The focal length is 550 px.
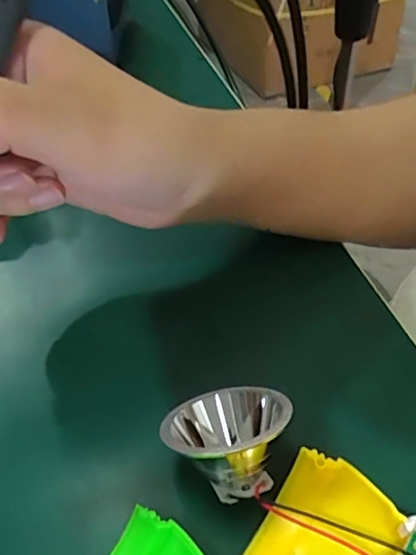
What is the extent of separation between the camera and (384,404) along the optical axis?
0.22 metres

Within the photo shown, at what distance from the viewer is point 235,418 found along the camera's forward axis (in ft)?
0.62

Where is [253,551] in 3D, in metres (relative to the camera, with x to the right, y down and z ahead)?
(0.015, 0.088, 0.166)

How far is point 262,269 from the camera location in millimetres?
270

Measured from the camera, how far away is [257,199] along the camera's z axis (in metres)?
0.24

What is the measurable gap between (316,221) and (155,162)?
0.09m

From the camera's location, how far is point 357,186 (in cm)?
25.5

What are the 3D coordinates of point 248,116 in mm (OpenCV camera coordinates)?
(17, -66, 244)

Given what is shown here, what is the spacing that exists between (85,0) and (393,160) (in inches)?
8.81

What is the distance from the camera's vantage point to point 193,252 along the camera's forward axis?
27.5 centimetres

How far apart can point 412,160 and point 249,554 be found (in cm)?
19.0

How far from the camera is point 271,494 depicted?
17.7 cm

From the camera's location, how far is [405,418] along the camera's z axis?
0.698 ft

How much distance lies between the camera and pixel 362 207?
26.2 centimetres

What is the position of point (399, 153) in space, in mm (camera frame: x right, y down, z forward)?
(87, -54, 261)
